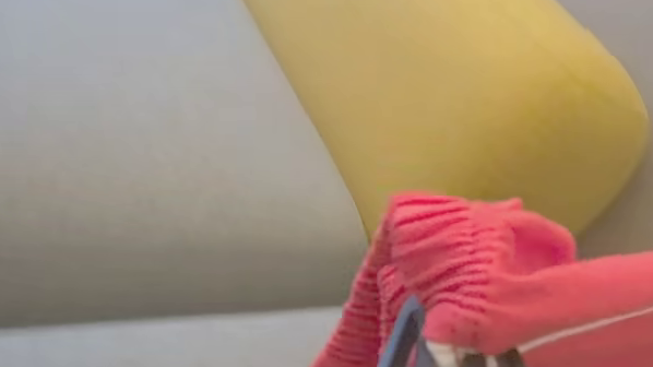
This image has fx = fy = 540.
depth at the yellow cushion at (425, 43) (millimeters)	778
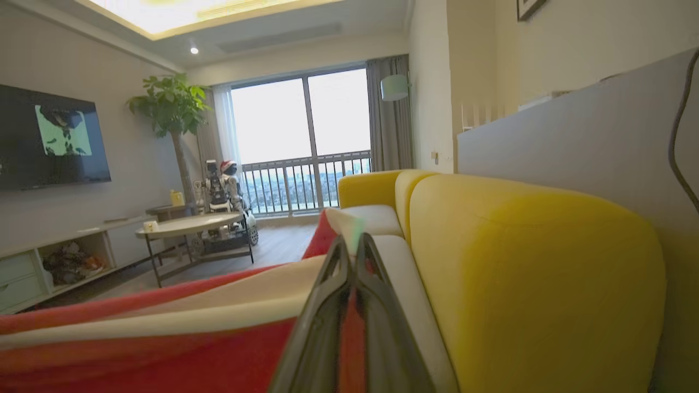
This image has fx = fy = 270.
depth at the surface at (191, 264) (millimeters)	2295
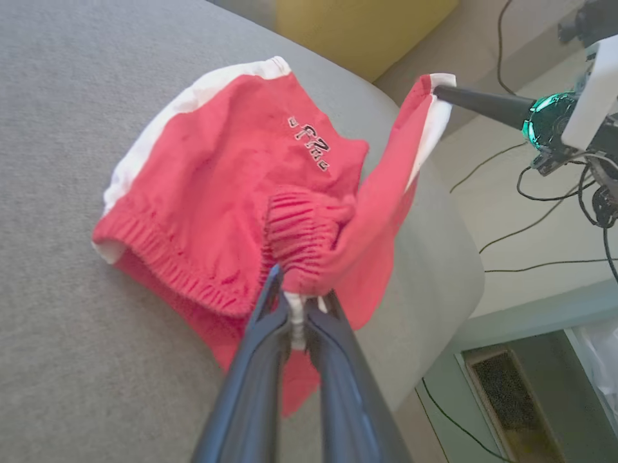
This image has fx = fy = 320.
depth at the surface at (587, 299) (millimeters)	668
